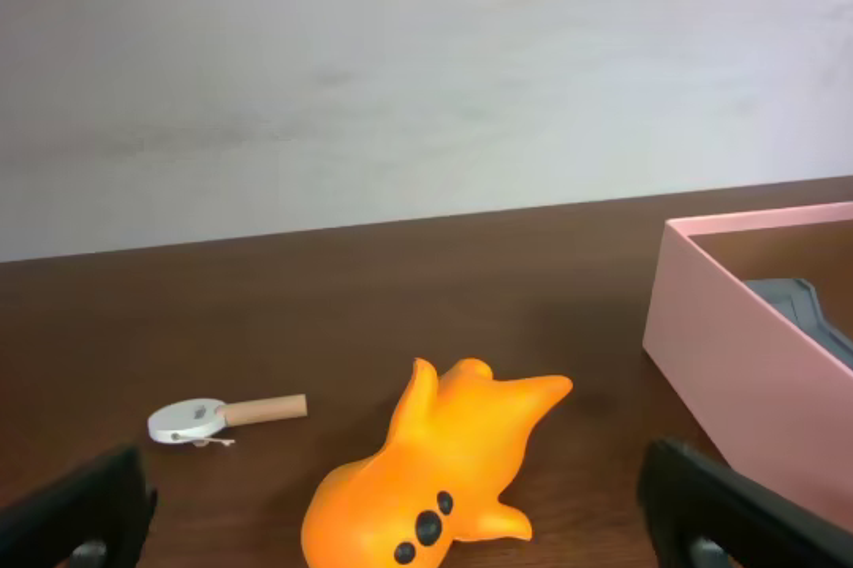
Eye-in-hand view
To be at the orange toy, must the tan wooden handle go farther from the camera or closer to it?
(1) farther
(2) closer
(2) closer
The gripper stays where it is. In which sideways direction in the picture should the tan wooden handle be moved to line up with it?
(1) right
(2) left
(1) right
